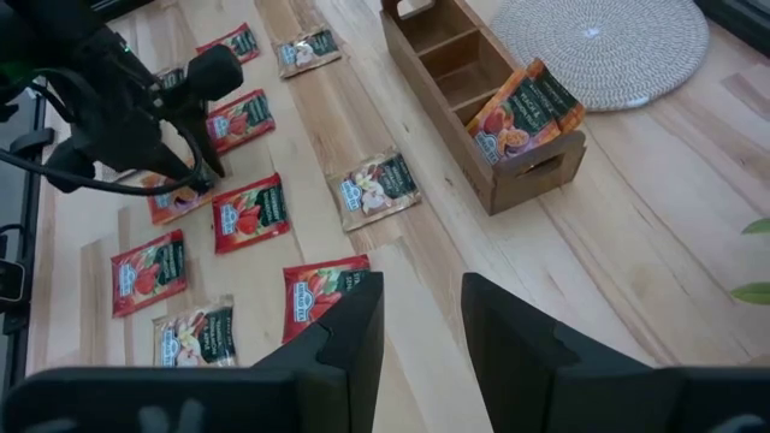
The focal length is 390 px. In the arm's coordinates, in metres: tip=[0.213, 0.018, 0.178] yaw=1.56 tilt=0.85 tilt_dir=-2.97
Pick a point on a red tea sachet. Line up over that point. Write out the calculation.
Red tea sachet: at (148, 268)
Spot straight below the gripper: (454, 368)
Gap right in the image: about -0.283 m
Gap up in the image: about 0.092 m
Image right, in the arm's axes = (cos(yaw), sin(yaw)) = (cos(1.56), sin(1.56)) = (0.011, 1.000)
Image up, in the arm's axes = (-sin(yaw), cos(yaw)) = (-1.000, 0.011)
Move = gap right * image right + gap up * image up = -0.283 * (0.011, 1.000) + 0.092 * (-1.000, 0.011) = (-0.095, -0.282) m
Target = tip + move = (0.213, 0.018) + (-0.095, -0.282) = (0.118, -0.264) m
Distance to move = sqrt((-0.095)^2 + (-0.282)^2) = 0.298 m
Lined up before the move (within 0.02 m)? 0.298 >= 0.02, so no
